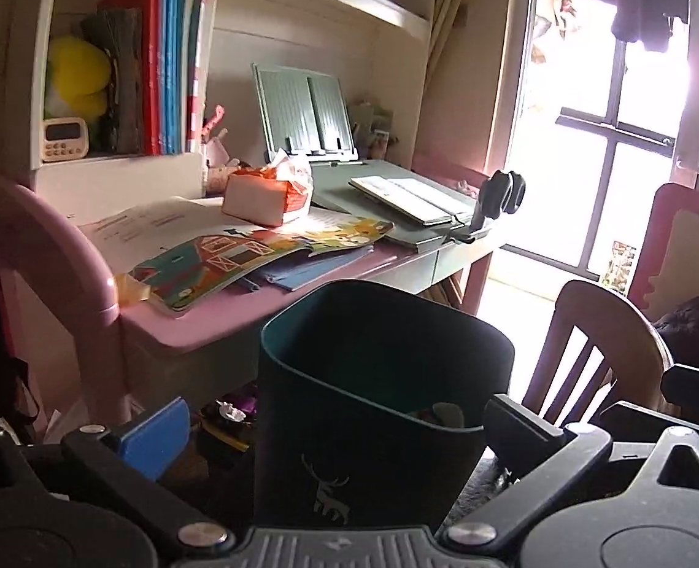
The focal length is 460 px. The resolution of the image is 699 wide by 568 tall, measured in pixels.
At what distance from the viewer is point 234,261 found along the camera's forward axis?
1.537 feet

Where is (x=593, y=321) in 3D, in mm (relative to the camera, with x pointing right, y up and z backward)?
(332, -49, -556)

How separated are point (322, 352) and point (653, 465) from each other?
0.47 m

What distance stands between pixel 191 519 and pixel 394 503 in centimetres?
32.5

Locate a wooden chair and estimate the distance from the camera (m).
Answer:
[594,354], 0.576 m

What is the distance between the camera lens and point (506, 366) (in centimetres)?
43.8

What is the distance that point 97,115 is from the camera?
1.969ft

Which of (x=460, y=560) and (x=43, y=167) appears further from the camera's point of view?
(x=43, y=167)

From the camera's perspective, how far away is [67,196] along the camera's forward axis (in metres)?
0.56

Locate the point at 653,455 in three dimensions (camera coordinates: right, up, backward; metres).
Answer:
(0.065, -0.036, -0.076)

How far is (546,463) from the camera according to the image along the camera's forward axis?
0.08 meters

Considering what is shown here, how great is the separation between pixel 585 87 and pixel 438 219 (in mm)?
2366

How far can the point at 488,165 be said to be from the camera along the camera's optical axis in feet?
4.52

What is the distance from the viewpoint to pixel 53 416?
778 mm

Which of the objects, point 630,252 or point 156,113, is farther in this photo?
point 630,252

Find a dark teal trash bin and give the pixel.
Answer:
[380, 403]

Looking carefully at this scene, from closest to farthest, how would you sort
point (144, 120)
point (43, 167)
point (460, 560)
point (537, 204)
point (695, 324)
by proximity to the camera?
point (460, 560) → point (43, 167) → point (144, 120) → point (695, 324) → point (537, 204)

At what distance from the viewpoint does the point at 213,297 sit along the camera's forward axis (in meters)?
0.44

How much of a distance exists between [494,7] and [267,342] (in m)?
1.32
